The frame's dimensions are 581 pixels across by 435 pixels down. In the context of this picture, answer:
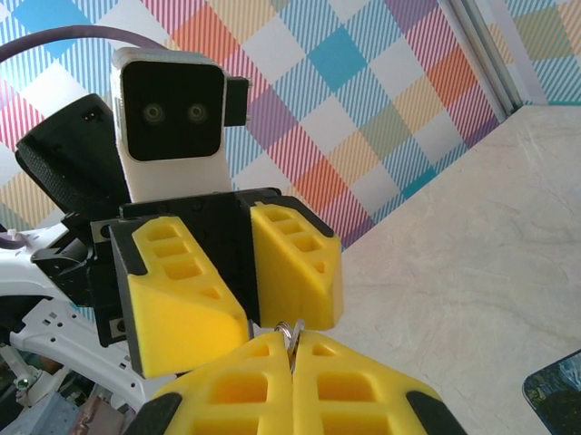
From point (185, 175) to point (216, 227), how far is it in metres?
0.028

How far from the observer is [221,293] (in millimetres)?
104

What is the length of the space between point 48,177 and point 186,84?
0.120 meters

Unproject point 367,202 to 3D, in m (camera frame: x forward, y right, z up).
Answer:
(0.781, 0.177, 0.035)

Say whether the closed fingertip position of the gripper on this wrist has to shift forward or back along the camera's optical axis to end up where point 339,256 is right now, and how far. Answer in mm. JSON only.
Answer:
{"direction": "forward", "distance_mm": 41}

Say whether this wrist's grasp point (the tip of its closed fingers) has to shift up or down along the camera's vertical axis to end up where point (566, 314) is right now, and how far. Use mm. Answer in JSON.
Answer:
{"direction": "down", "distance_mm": 63}

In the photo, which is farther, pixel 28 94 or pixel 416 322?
pixel 28 94

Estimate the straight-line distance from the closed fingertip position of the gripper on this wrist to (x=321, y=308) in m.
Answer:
0.026

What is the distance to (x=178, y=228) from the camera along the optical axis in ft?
0.438

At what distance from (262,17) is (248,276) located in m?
0.602

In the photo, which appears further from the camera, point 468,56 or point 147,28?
point 468,56

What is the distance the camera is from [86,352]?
429mm

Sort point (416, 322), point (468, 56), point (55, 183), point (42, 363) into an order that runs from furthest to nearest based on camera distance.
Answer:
point (42, 363) > point (468, 56) > point (416, 322) > point (55, 183)

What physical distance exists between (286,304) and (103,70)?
63.6 cm

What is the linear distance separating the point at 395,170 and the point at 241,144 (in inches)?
13.11

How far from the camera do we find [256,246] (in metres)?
0.158

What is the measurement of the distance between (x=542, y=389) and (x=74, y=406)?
833 millimetres

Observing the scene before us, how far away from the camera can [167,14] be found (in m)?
0.605

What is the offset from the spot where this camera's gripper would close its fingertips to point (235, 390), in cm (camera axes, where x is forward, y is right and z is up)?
(-2.0, -1.2, 0.0)

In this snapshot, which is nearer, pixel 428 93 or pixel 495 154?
pixel 495 154

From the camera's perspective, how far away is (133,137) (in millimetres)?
150

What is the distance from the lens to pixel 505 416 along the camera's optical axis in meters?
0.330

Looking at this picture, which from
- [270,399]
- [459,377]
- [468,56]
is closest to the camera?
[270,399]

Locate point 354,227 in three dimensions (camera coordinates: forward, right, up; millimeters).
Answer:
(794, 152, -18)

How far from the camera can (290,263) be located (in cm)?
13.0

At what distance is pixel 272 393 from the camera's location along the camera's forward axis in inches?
2.52

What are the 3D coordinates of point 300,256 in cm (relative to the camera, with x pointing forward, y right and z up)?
(12.8, 0.5, -1.4)
